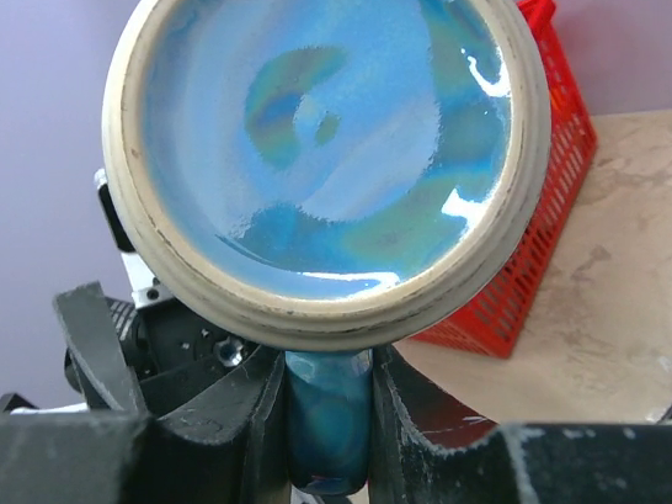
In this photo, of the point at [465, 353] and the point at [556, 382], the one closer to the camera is the point at [556, 382].
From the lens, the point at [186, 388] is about 9.0 inches away.
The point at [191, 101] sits 3.3 inches from the camera.
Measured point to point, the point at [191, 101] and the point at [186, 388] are 6.9 inches apart.
